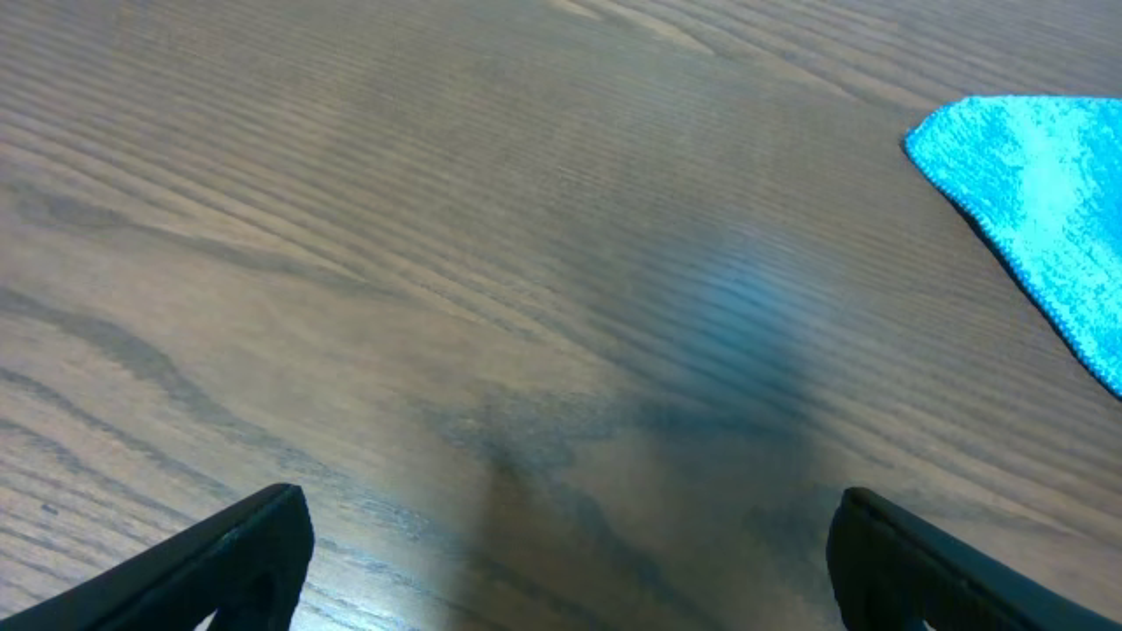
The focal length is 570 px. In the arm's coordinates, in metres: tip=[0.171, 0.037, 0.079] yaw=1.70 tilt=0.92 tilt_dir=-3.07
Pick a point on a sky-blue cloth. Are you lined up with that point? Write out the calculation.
Sky-blue cloth: at (1019, 155)
Where the gripper would land, going straight down: (538, 555)
Offset right in the picture ≈ 0.222 m
Offset up in the picture ≈ 0.178 m
Picture right, in the arm's axes = (cos(yaw), sin(yaw)) = (cos(1.70), sin(1.70)) = (-0.129, 0.992)
Picture up, in the arm's axes = (-sin(yaw), cos(yaw)) = (-0.992, -0.129)
Move = offset right · picture right + offset up · picture up = 0.222 · (-0.129, 0.992) + 0.178 · (-0.992, -0.129) = (-0.205, 0.197) m
New position = tip + move = (0.171, 0.037) + (-0.205, 0.197) = (-0.034, 0.234) m
Distance to move = √((-0.205)² + 0.197²) = 0.284 m
Lined up (within 0.02 m)? 0.284 ≥ 0.02, so no
